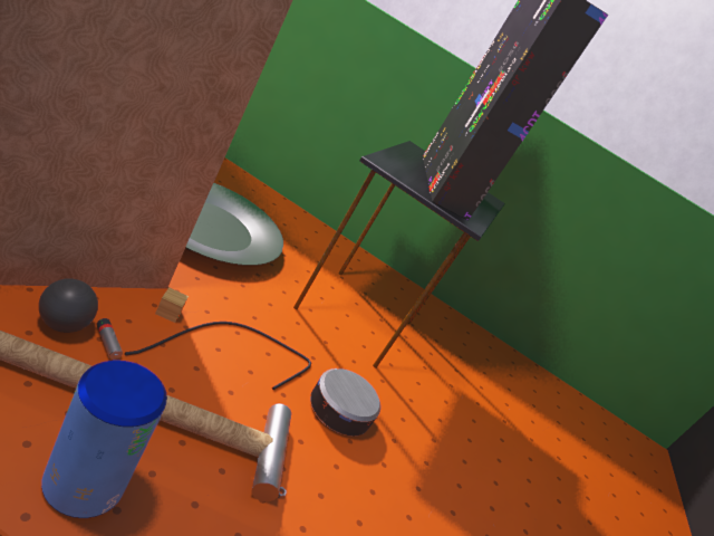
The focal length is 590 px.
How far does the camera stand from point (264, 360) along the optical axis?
29.52 inches

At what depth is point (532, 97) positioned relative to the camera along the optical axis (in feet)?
2.211

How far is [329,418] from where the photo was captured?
2.287 ft

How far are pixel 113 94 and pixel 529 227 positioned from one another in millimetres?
737

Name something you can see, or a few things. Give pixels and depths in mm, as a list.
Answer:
- can (103, 438): 431 mm
- cube (172, 305): 712 mm
- battery (109, 338): 632 mm
- ball (68, 305): 595 mm

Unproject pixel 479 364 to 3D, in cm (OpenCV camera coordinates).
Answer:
(21.0, 16.6, 101.5)

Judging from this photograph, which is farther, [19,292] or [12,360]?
[19,292]

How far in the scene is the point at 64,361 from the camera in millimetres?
565

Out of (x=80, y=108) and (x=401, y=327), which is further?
(x=401, y=327)

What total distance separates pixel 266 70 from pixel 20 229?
2.062 feet

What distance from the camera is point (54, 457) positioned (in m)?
0.462

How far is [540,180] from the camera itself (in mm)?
1024

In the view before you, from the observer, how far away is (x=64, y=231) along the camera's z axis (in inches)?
24.99

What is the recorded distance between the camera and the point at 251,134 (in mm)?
1162

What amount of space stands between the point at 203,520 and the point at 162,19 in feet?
1.506

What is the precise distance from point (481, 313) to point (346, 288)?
0.296 m

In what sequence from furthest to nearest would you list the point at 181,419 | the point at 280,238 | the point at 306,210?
the point at 306,210
the point at 280,238
the point at 181,419

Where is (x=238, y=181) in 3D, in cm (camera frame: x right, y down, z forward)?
(-22.8, -16.6, 113.1)
